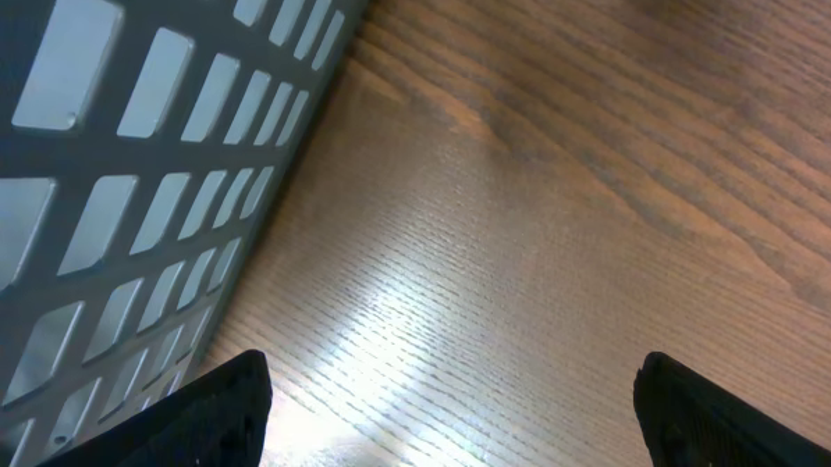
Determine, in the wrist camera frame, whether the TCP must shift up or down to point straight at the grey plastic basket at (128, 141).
I'd say up.
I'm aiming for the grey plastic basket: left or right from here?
From what I can see, left.
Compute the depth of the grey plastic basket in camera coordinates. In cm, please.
10.1 centimetres, roughly.
